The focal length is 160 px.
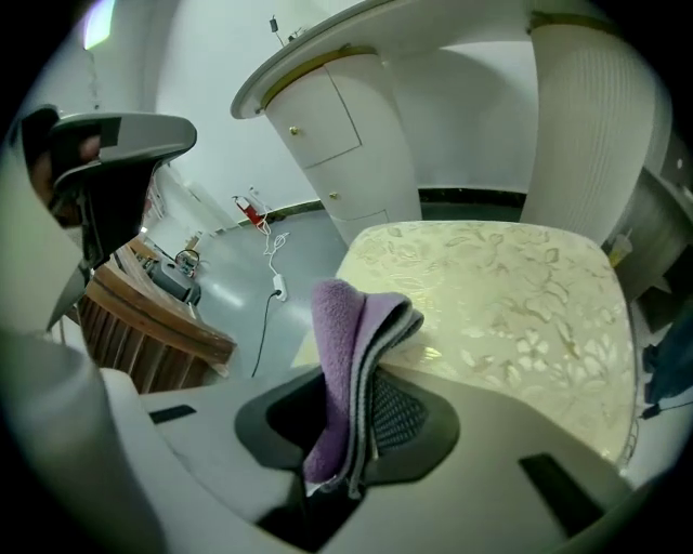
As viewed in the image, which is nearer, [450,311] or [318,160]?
[450,311]

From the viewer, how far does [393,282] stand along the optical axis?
15.3cm

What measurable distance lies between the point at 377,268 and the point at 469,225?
115 mm

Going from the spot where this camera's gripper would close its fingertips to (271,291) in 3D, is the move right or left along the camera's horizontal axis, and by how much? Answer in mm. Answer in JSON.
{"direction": "left", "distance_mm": 499}

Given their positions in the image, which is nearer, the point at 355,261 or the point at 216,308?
the point at 355,261

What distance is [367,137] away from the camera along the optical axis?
1.130ft

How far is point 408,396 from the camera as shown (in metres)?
0.06

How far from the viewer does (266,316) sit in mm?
899

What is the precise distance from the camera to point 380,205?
0.51 m

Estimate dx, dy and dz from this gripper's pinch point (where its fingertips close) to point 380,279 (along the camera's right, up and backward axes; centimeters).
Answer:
(4.0, 5.4, -5.6)

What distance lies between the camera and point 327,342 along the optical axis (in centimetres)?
8.8

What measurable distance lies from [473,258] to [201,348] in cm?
113.3

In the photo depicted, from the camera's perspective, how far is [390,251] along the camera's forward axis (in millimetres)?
178

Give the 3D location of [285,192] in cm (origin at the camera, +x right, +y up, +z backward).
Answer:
(-58.1, 82.2, -134.4)

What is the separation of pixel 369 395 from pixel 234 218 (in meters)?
3.05

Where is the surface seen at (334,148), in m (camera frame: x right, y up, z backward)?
(-0.038, 0.351, -0.363)

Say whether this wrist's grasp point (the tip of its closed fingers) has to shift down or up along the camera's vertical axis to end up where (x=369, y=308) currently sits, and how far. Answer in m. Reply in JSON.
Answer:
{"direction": "up", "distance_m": 0.036}

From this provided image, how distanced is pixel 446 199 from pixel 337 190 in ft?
2.22

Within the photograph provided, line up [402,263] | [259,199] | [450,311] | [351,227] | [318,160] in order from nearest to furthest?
[450,311] → [402,263] → [318,160] → [351,227] → [259,199]

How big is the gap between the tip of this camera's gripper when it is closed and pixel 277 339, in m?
0.79

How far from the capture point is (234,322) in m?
1.00

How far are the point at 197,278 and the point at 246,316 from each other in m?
2.12

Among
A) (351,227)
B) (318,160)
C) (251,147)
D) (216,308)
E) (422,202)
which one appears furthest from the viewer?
(216,308)

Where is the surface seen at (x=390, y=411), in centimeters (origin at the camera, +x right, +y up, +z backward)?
(2.2, -6.9, -7.1)

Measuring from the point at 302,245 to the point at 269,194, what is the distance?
0.82 m

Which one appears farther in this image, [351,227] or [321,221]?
[321,221]

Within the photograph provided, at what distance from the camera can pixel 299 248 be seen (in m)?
1.16
